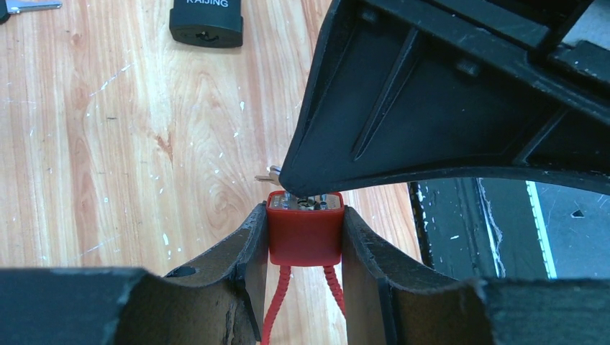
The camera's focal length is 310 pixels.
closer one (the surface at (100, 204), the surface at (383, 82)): the surface at (383, 82)
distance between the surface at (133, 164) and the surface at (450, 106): 0.239 m
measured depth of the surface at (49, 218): 0.229 m
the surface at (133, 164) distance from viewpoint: 0.245 m
